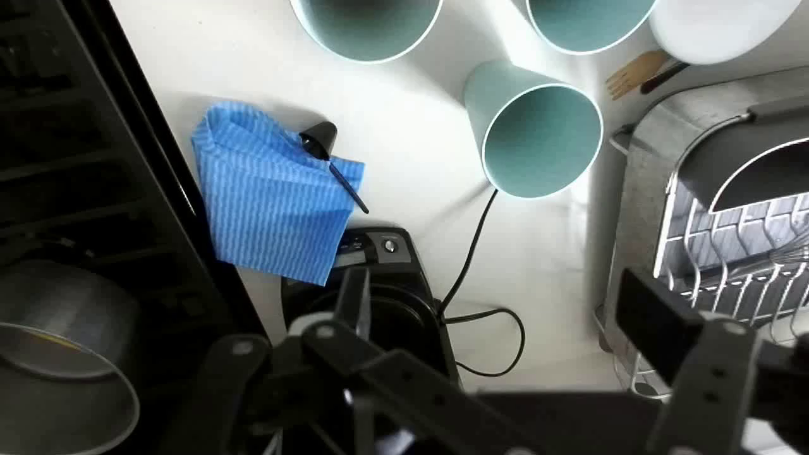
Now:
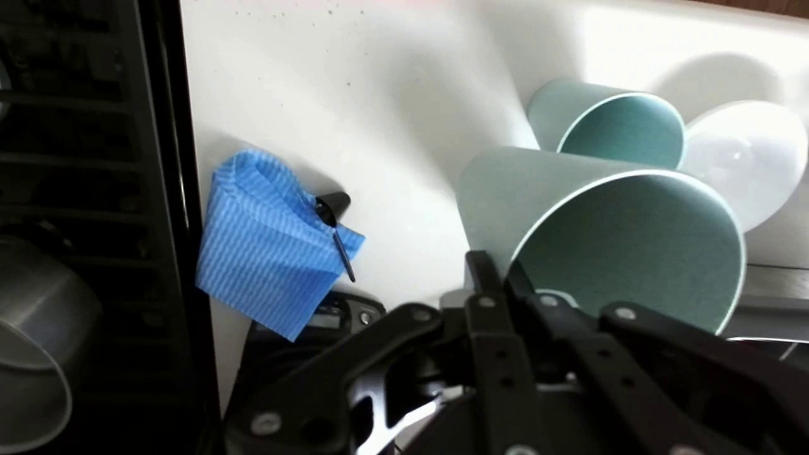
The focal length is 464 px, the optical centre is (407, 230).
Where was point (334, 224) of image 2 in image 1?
[326, 157]
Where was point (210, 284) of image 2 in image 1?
[230, 253]
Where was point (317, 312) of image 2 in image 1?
[340, 252]
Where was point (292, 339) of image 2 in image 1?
[323, 283]
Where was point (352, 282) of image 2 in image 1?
[366, 213]
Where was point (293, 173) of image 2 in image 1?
[269, 116]
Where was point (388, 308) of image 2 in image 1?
[410, 231]
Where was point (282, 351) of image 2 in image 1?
[319, 298]
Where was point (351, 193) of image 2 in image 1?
[335, 120]
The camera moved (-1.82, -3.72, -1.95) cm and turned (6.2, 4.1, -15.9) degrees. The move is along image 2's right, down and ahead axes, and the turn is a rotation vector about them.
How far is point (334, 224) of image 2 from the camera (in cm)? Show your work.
In image 1: (326, 157)
Lens distortion: small
Without the rotation = (326, 157) rotated by (-6.2, -4.1, 15.9) degrees = (309, 183)
Disparity in y = 183 - 224 = -41 px
Pixels from centre = 183 - 230 = -47 px
Depth = (focal length · move down - pixels from centre · move ahead) / disparity = (464 · (-3.72) - (-47) · (-1.95)) / (-41) = (-1726.08 - 91.65) / (-41) = -1817.73 / (-41) = 44.3 cm
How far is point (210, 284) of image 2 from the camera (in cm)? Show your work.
In image 1: (230, 253)
Lens distortion: small
Without the rotation = (230, 253) rotated by (-6.2, -4.1, 15.9) degrees = (184, 248)
Disparity in y = 248 - 284 = -36 px
Pixels from centre = 248 - 230 = 18 px
Depth = (focal length · move down - pixels from centre · move ahead) / disparity = (464 · (-3.72) - 18 · (-1.95)) / (-36) = (-1726.08 - (-35.1)) / (-36) = -1690.98 / (-36) = 47.0 cm
